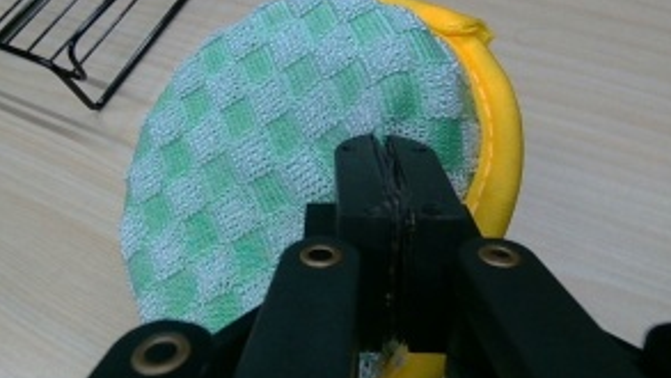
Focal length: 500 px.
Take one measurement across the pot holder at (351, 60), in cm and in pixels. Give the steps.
Actual size: about 12.1 cm
Edge pixels: (128, 182), (493, 60)
Apparent size = sqrt((493 - 128)^2 + (182 - 60)^2) = 385 px
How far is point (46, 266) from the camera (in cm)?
24.8
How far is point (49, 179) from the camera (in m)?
0.27
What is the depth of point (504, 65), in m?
0.28
